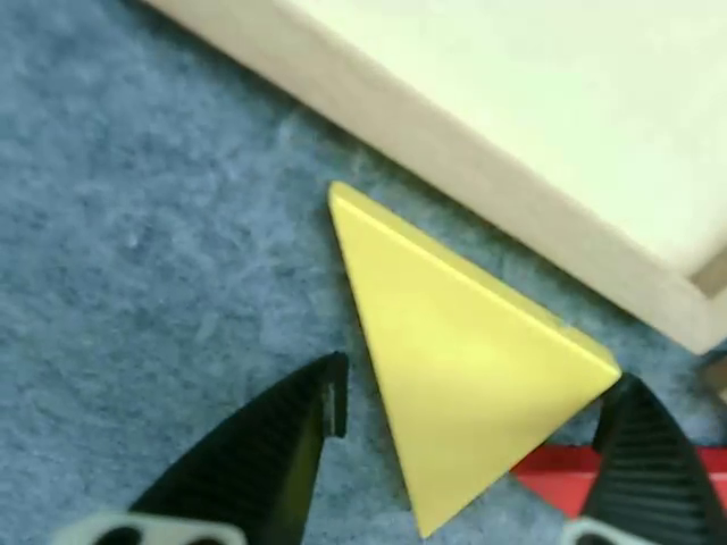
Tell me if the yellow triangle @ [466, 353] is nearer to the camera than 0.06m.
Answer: no
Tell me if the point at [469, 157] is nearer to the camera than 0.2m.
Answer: yes
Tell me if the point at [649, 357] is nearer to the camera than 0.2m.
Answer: yes
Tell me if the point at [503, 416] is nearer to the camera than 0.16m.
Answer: yes
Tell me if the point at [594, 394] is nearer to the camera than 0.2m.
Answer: yes
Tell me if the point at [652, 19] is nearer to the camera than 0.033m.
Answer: no
